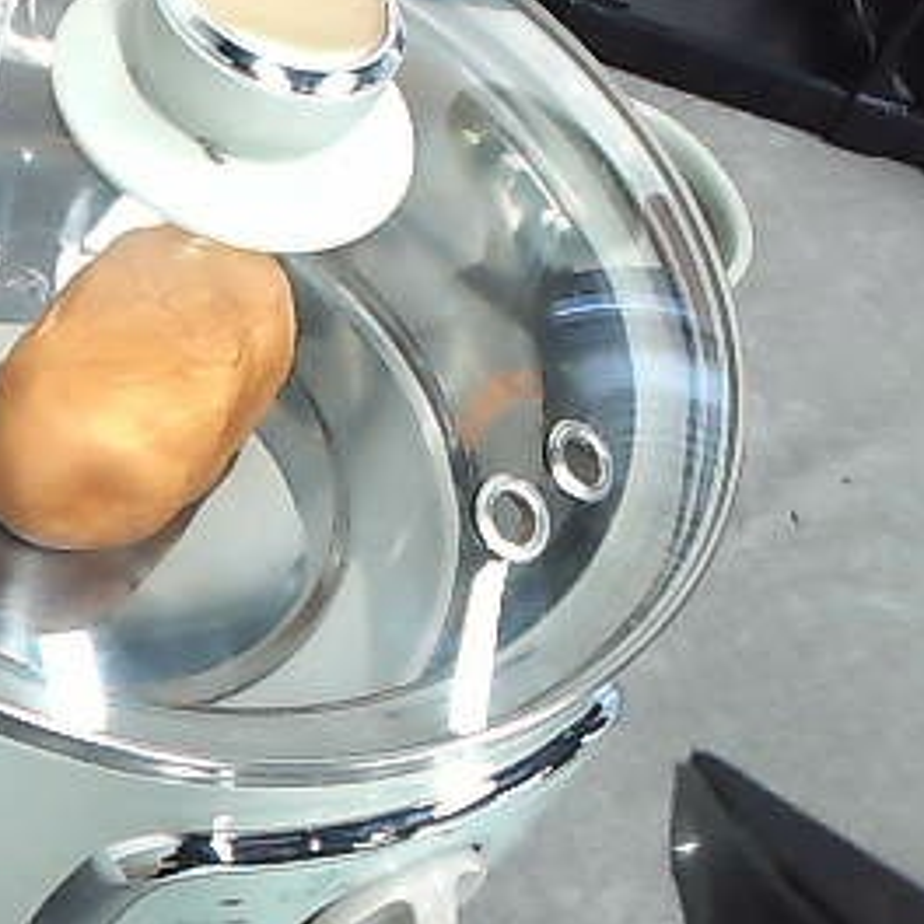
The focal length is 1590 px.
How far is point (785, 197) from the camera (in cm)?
62.1
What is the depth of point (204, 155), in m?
0.280
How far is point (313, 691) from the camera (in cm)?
38.8
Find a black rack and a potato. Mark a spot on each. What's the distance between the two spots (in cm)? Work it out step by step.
Black rack: pixel (736, 5), depth ≈ 66.9 cm
Potato: pixel (134, 390), depth ≈ 33.4 cm
Difference across the image ≈ 28.3 cm
Depth difference = 66.9 - 33.4 = 33.5 cm
Straight-line distance = √(difference across the image² + depth difference²) = √(28.3² + 33.5²) = 43.9 cm
